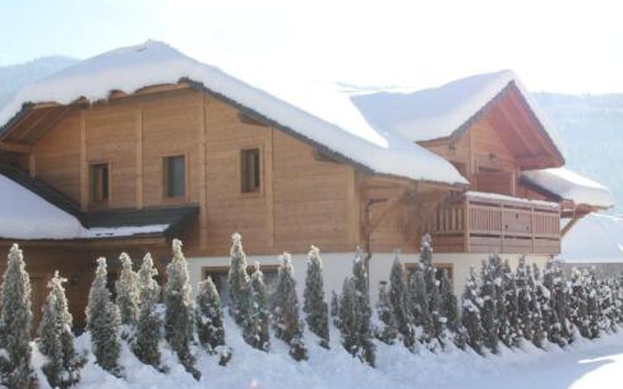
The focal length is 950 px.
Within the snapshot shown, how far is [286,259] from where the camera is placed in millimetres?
15306

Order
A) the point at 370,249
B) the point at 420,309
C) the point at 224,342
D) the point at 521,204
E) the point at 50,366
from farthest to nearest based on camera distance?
the point at 521,204, the point at 370,249, the point at 420,309, the point at 224,342, the point at 50,366

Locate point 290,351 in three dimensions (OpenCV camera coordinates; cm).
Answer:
(-32, 238, 1435)

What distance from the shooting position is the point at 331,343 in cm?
1512

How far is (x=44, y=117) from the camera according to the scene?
79.5 feet

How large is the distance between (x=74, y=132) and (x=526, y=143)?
12988 millimetres

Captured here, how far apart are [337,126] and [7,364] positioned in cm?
1014

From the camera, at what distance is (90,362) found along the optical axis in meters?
11.5

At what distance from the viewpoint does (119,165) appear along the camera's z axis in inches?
926

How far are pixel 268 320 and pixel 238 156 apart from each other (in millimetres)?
7821

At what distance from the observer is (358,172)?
19.7m

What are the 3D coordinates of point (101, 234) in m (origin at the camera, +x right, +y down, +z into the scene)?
(-4.92, 0.93, 22.24)

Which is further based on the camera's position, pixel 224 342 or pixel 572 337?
pixel 572 337

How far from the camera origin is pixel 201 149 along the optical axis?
72.8 ft

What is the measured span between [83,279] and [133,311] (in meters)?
11.3

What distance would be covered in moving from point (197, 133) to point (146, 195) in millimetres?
2048

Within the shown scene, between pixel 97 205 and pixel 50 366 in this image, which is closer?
pixel 50 366

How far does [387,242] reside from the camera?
21.5m

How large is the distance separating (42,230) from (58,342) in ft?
36.9

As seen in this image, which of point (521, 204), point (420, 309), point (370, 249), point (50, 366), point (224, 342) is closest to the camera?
point (50, 366)

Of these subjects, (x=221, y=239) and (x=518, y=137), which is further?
(x=518, y=137)

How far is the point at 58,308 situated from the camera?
11413 millimetres

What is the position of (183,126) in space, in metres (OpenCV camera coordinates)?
(-3.05, -1.61, 22.61)
